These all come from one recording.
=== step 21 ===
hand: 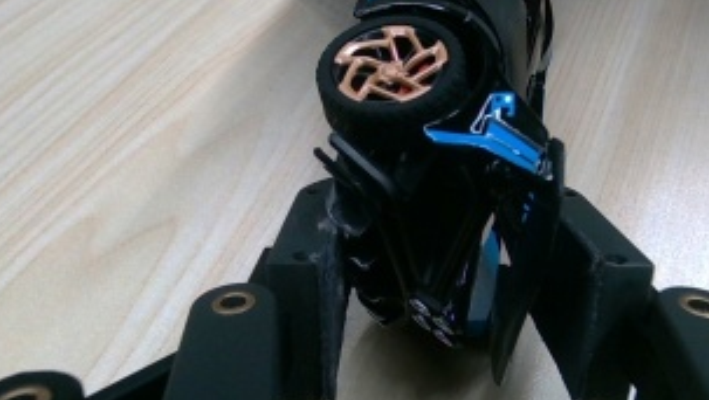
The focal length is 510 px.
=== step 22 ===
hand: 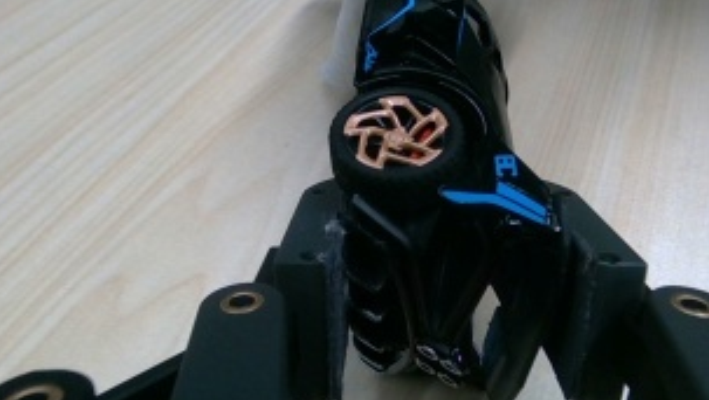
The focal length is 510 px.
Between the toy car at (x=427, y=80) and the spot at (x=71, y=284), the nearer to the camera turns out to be the toy car at (x=427, y=80).
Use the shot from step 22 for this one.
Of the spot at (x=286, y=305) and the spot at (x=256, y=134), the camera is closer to the spot at (x=286, y=305).
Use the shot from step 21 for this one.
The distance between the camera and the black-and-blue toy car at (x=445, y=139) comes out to 7.5 cm.
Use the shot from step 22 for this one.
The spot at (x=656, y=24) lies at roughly 20.1 cm from the camera.
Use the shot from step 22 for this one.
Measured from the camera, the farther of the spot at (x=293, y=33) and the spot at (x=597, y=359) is the spot at (x=293, y=33).
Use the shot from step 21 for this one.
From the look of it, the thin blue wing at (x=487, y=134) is 7.4 cm from the camera.
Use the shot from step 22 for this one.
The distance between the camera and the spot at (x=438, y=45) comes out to 10.2 cm.
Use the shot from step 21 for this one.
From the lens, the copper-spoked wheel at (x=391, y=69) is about 7.8 cm away.
